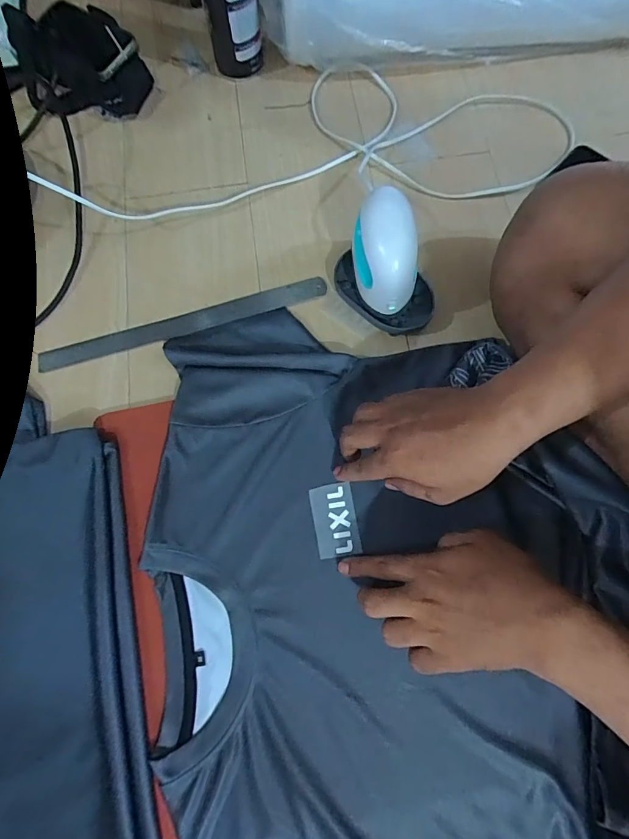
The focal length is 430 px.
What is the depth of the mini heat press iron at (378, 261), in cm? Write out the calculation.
Edge pixels: (373, 189), (409, 334)
Real size across the line of sight ≈ 14.5 cm
Apparent size = √((409 − 373)² + (334 − 189)²) = 149 px
Distance = focal length × real size / apparent size = 430 × 14.5 / 149 = 41.8 cm
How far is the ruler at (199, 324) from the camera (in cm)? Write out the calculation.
Edge pixels: (37, 364), (327, 286)
Real size across the line of sight ≈ 33.3 cm
Apparent size = √((327 − 37)² + (364 − 286)²) = 300 px
Distance = focal length × real size / apparent size = 430 × 33.3 / 300 = 47.7 cm
